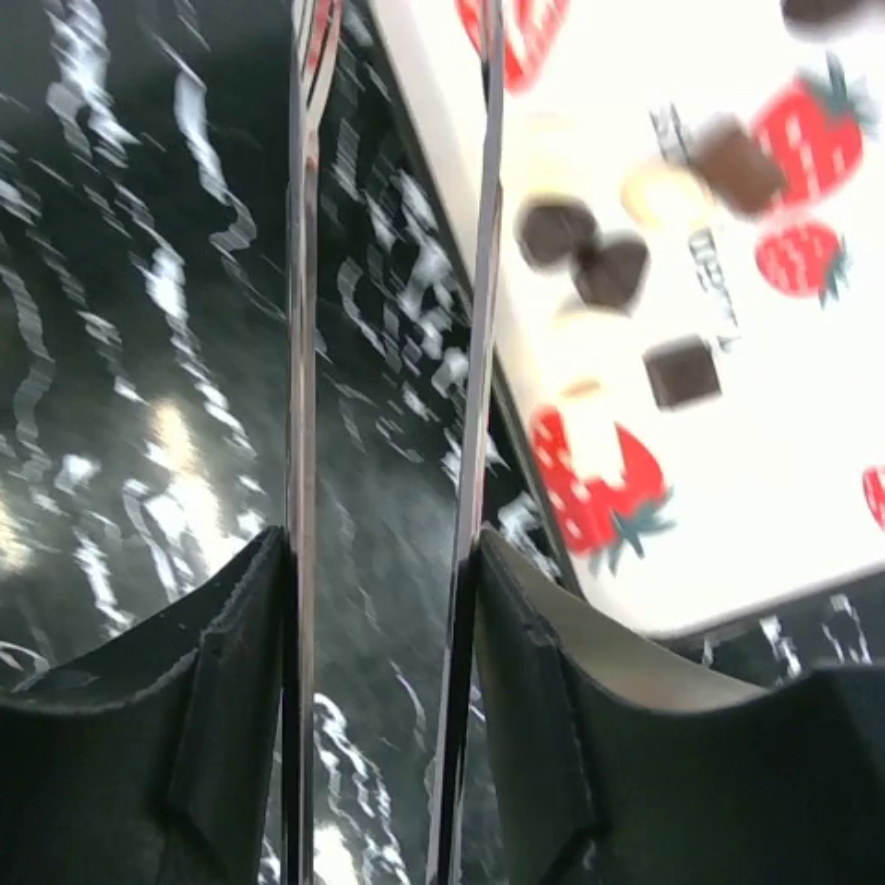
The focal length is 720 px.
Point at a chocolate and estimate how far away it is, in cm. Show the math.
Pixel: (681, 367)
Edges: (651, 382), (714, 364)
Size in the image = sqrt((714 - 651)^2 + (382 - 364)^2) = 66 px
True size: about 2.8 cm
Depth = focal length * true size / size in the image = 720 * 2.8 / 66 = 30.5 cm
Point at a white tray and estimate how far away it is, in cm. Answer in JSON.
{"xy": [819, 474], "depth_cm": 32.8}
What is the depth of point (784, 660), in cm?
35.6
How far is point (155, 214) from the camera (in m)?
0.32
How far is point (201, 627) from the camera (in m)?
0.09
